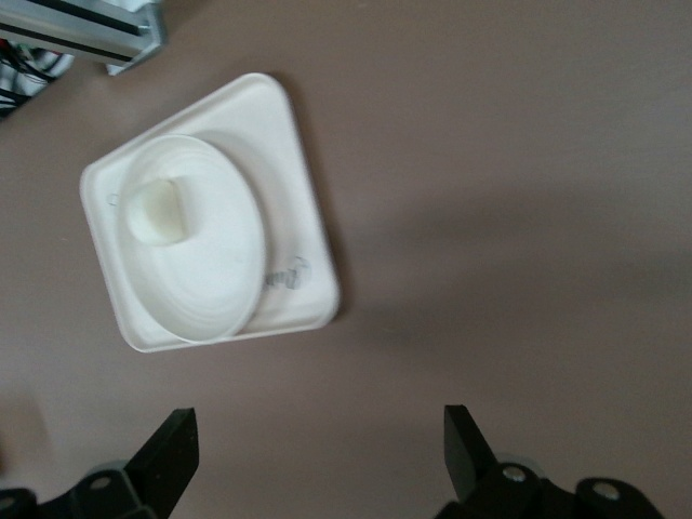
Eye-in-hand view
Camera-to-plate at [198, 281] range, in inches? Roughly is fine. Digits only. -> 17
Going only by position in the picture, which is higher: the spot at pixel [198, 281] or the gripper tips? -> the spot at pixel [198, 281]
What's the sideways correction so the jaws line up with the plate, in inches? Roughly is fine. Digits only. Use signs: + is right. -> -6
